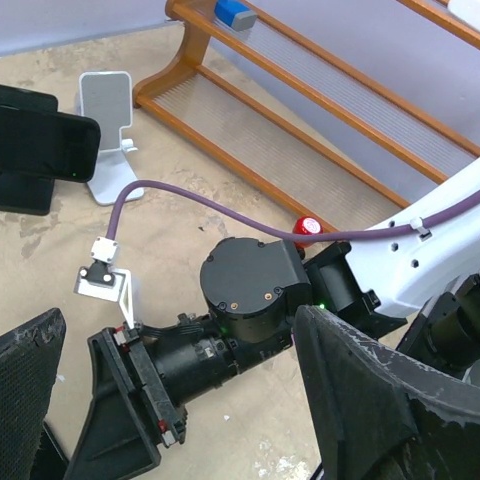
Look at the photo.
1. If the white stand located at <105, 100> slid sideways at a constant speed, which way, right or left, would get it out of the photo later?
right
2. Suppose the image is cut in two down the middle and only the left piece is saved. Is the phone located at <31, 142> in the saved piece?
yes
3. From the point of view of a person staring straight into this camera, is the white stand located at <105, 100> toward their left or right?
right
